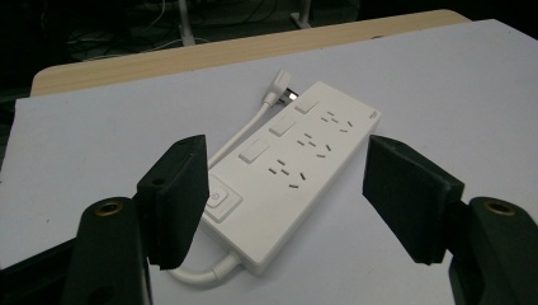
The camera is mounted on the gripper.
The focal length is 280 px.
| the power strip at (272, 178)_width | 3 inches |
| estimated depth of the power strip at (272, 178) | 9 inches |
